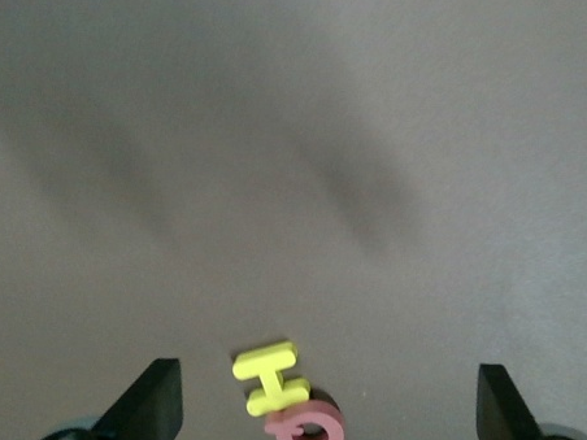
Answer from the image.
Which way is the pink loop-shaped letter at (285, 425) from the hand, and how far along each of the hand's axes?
2.6 cm to the left, 5.2 cm down, 6.8 cm forward
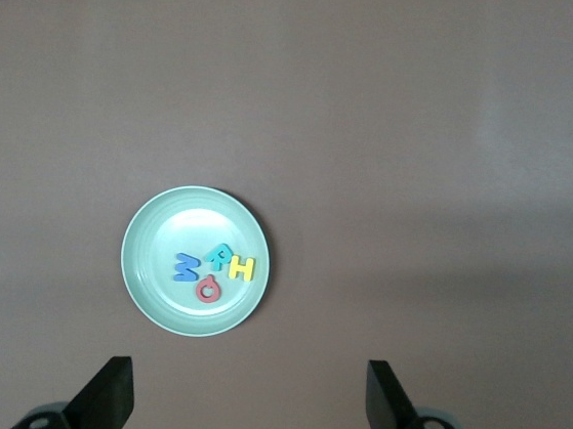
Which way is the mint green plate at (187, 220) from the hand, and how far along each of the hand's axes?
11.1 cm to the left, 4.1 cm up, 37.9 cm forward
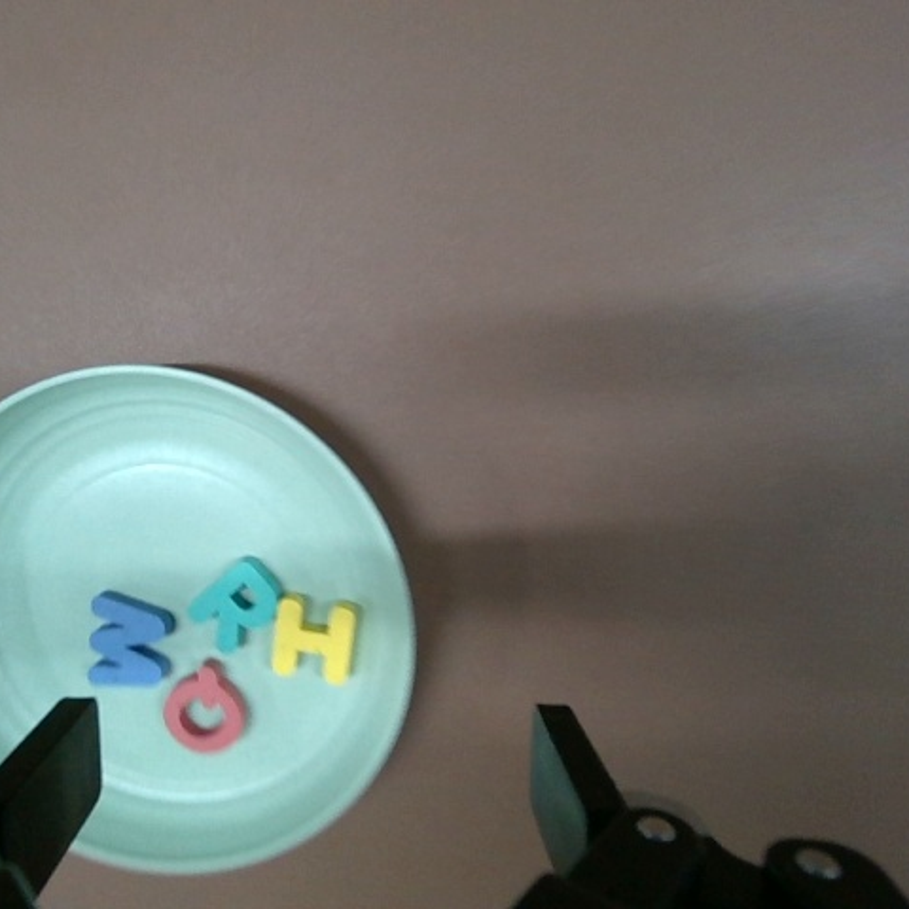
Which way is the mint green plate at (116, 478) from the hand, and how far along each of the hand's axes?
8.7 cm to the left, 4.5 cm up, 12.8 cm forward
